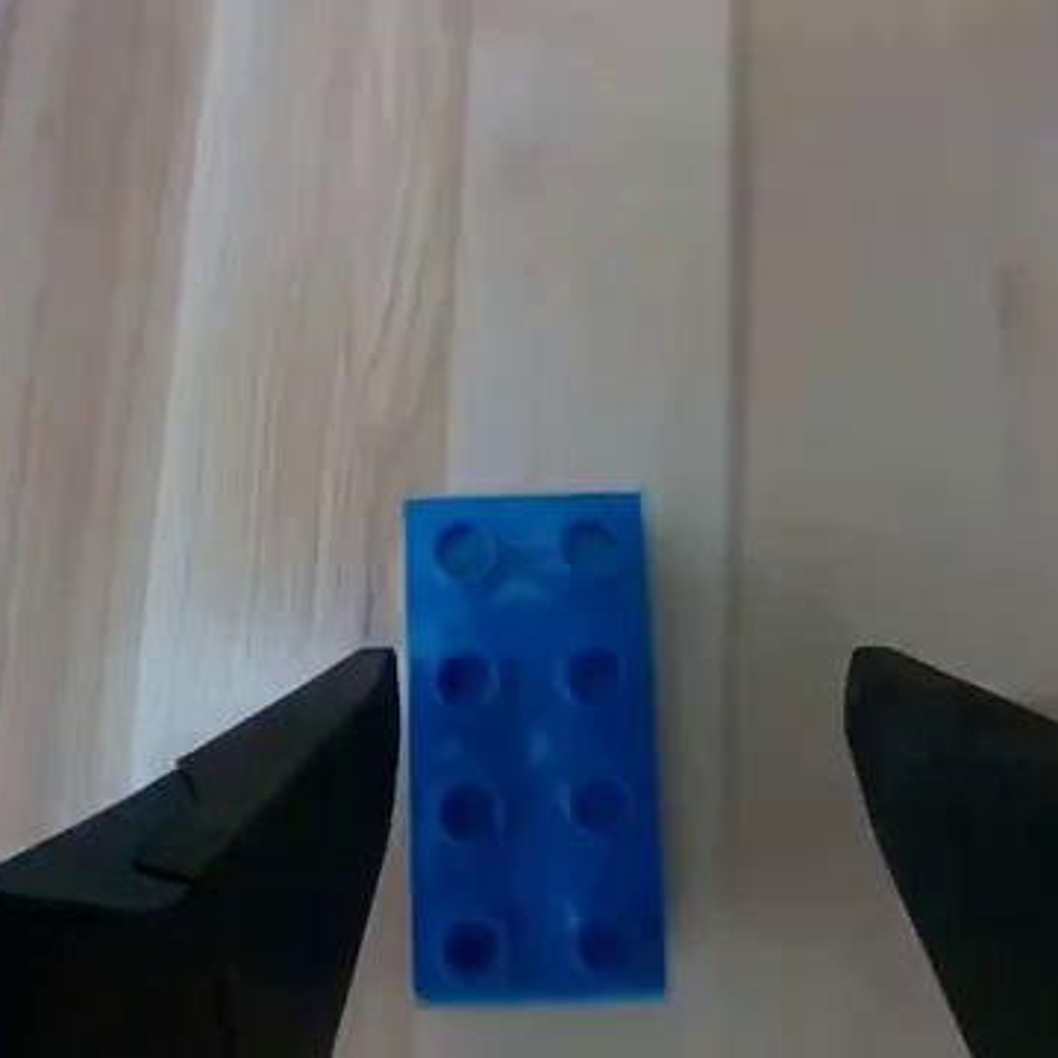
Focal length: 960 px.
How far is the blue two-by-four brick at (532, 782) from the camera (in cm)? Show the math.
True size ≈ 6.3 cm
Edge pixels: (525, 494), (539, 999)
Size in the image = sqrt((539 - 525)^2 + (999 - 494)^2) = 505 px
Depth = focal length * true size / size in the image = 960 * 6.3 / 505 = 12.0 cm
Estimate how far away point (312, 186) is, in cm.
15.3
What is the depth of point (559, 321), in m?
0.150
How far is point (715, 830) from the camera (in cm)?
13.9
